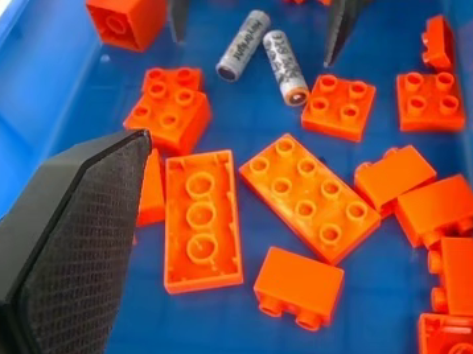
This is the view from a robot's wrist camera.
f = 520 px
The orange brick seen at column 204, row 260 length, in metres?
0.059 metres
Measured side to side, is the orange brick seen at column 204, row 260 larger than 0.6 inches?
yes
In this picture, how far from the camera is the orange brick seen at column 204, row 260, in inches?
7.9 inches
